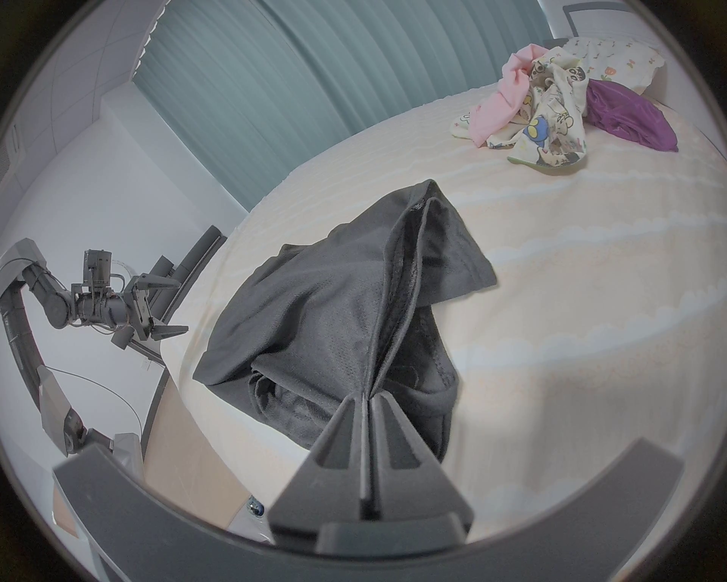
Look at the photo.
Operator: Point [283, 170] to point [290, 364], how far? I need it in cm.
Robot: My estimate is 215 cm.
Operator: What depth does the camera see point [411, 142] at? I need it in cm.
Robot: 38 cm from the camera.
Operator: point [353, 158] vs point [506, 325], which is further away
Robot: Point [353, 158] is further.
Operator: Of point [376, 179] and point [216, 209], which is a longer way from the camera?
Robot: That would be point [216, 209].
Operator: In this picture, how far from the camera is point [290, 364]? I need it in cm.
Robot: It's 15 cm away.
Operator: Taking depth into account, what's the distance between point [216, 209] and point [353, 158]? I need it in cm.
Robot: About 228 cm apart.
